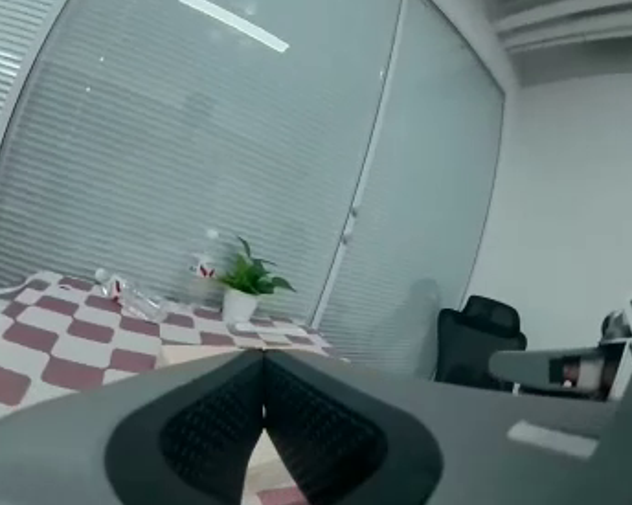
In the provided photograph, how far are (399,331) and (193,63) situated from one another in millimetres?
1389

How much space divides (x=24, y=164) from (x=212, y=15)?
2.193 ft

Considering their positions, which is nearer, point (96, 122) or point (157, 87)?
point (96, 122)

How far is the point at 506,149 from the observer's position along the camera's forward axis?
65.64 inches

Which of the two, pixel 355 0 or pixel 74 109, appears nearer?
pixel 74 109

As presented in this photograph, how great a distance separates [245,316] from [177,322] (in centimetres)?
19.4

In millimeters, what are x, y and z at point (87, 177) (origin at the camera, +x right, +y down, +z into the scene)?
(-567, -179, 528)

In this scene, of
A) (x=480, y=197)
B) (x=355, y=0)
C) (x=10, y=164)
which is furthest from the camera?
(x=480, y=197)

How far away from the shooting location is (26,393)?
212 millimetres

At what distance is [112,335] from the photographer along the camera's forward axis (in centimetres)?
42.8

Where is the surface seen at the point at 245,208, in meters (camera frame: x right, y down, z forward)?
(-0.208, -0.130, 0.793)

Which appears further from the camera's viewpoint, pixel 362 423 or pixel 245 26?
pixel 245 26

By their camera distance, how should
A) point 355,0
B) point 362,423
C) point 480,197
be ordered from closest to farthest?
point 362,423 → point 355,0 → point 480,197

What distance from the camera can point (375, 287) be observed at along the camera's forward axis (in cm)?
117.6

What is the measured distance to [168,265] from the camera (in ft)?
2.300

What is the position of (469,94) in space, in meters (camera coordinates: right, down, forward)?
(0.896, -0.849, 1.353)

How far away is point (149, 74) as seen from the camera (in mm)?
548

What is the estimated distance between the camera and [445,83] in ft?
3.973

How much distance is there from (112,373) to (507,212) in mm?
2085

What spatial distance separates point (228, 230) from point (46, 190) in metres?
0.512

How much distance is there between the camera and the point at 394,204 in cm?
113.6

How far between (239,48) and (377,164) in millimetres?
644

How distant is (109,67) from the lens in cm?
48.4
